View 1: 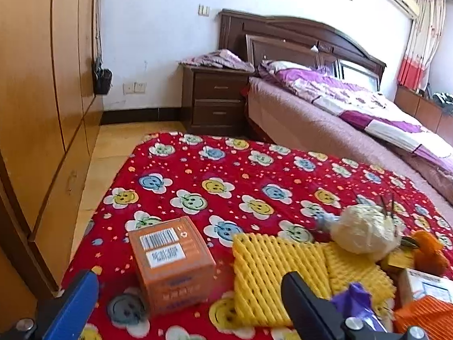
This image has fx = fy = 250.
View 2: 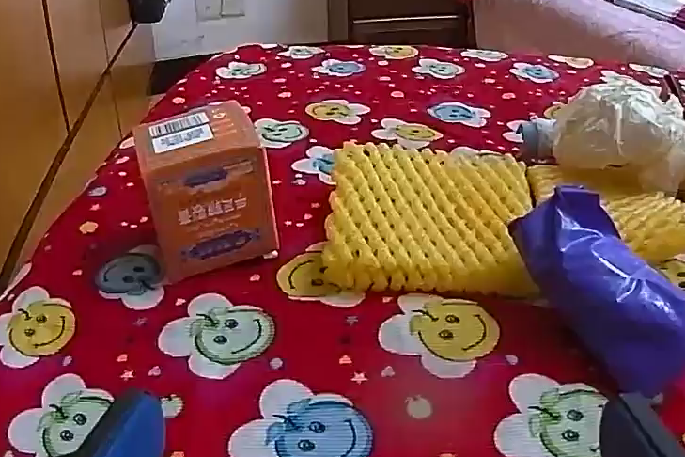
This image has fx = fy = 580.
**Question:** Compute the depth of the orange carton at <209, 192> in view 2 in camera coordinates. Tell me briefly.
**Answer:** I'd estimate 7.6 in.

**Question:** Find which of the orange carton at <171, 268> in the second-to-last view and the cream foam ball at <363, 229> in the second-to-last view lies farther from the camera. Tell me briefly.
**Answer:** It would be the cream foam ball.

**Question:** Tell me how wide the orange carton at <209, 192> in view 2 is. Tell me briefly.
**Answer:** Looks like 1.7 in.

